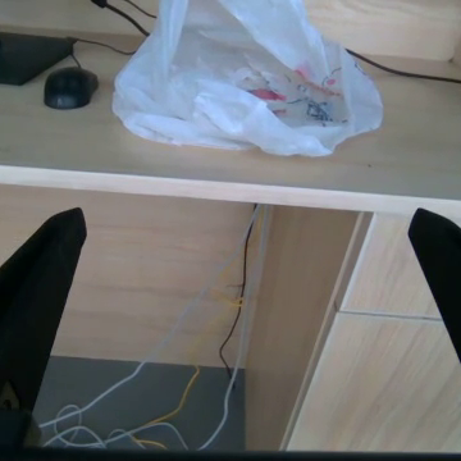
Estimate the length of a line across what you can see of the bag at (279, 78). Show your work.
Physical size: about 29.7 cm
Edge pixels: (117, 78), (368, 78)
Size in pixels = 368 - 117 = 251 px
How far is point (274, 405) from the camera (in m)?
0.756
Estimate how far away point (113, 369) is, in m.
1.284
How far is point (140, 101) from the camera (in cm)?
44.0
